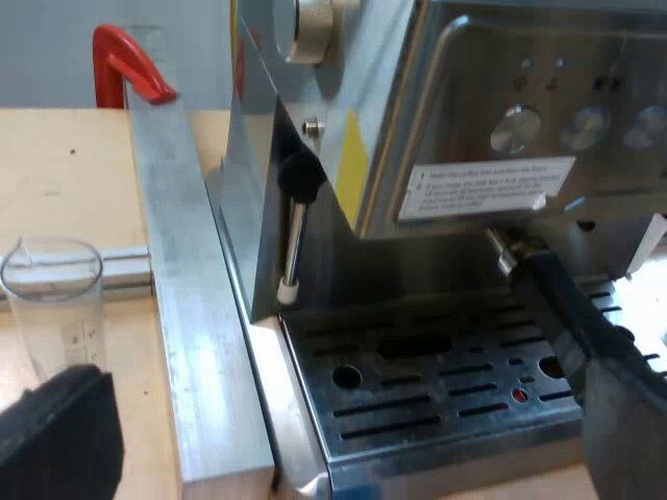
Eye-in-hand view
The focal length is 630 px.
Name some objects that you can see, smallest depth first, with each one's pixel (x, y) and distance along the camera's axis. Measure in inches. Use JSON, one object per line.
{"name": "silver espresso machine", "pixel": [428, 214], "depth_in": 9.4}
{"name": "metal bar", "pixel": [223, 450], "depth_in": 14.0}
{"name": "clear plastic cup", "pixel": [52, 286], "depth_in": 14.9}
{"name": "metal bar", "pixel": [127, 272], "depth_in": 18.5}
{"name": "red clamp", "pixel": [116, 55], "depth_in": 25.6}

